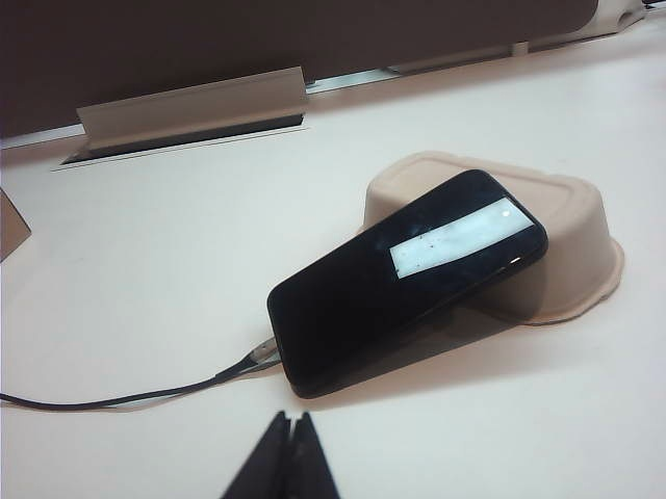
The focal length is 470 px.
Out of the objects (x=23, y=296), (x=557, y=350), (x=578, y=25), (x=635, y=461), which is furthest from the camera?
(x=578, y=25)

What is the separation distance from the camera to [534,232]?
0.250 m

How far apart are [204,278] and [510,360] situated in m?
0.243

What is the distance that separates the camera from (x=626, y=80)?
0.546m

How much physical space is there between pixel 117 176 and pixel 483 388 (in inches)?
21.69

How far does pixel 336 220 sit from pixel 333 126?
9.50 inches

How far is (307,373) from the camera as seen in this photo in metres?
0.263

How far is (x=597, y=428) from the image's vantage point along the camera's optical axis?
0.218m

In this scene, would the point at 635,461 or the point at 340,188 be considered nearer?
the point at 635,461

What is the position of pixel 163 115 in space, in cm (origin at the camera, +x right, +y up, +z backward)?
(-27.4, 20.7, -74.4)

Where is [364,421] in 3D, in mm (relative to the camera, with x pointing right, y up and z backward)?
(13, -90, -246)

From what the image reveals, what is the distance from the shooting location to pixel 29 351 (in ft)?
1.151

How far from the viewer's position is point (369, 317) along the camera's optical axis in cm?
26.4

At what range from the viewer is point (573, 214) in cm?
27.1

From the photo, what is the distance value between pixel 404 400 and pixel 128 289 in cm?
25.8

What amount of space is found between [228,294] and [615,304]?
0.852ft

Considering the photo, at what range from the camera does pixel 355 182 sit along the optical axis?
47.4cm

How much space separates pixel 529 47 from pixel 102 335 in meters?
0.682

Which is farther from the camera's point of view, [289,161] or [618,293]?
[289,161]

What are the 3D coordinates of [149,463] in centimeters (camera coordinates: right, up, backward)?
(-10.0, -11.4, -25.2)

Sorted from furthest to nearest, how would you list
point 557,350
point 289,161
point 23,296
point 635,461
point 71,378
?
1. point 289,161
2. point 23,296
3. point 71,378
4. point 557,350
5. point 635,461

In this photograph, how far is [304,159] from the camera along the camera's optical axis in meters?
0.547
